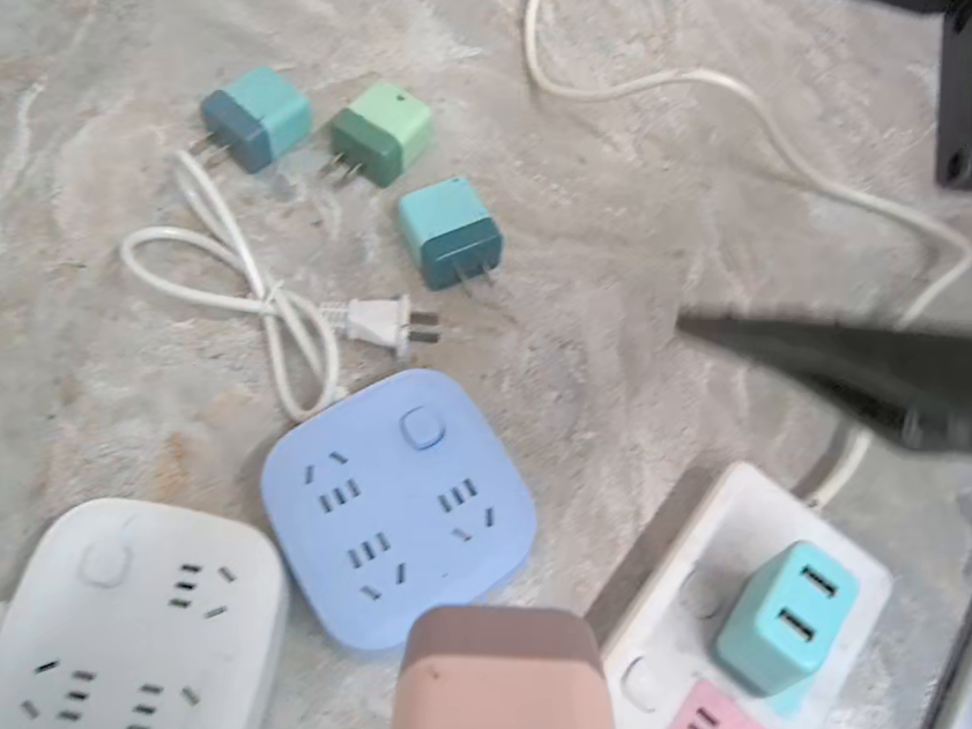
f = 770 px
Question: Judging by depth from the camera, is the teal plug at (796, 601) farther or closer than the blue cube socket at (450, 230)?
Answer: closer

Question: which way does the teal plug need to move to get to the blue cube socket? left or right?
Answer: left

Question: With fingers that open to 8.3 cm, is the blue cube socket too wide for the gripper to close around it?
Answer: No

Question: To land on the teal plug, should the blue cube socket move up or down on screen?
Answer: down

